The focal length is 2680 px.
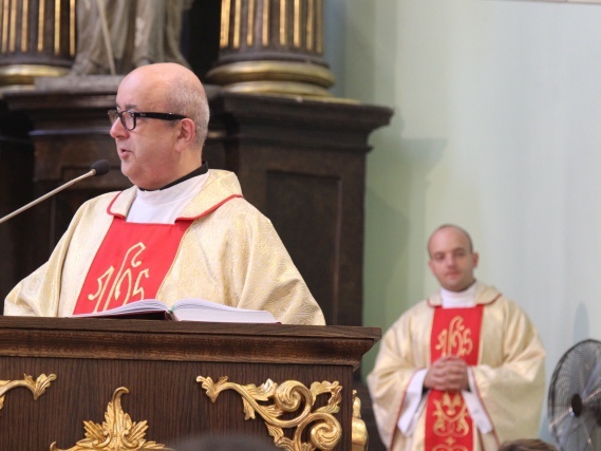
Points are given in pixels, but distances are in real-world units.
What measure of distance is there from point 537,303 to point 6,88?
3.21m

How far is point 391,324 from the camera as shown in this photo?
51.8 ft

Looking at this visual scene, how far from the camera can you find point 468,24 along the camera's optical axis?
15.7 m

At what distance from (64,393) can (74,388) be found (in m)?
0.03

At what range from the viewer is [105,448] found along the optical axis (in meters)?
5.63

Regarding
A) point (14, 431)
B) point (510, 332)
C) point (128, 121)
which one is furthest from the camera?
point (510, 332)

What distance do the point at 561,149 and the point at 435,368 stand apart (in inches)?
73.4

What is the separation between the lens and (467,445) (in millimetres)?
13293

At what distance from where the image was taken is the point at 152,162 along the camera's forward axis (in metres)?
8.13

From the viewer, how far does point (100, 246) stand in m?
8.29

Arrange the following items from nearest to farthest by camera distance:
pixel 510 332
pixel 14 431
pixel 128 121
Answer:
pixel 14 431 < pixel 128 121 < pixel 510 332

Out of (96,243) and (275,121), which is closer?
(96,243)

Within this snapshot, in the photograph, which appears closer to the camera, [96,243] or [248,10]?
[96,243]

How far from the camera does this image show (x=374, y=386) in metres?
13.6

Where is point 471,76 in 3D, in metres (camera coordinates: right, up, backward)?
(1.00, 0.87, -15.66)

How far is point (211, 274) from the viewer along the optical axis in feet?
25.5

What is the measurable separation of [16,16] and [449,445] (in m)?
3.27

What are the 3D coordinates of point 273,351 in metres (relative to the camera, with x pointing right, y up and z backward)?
(-0.06, -0.28, -5.86)

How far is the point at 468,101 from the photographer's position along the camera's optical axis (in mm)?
15645

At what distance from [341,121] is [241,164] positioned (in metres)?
0.72

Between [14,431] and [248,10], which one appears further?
[248,10]

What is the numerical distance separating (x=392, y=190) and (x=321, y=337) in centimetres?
985

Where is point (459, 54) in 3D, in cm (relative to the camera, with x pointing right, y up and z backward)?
(94, 100, -1571)
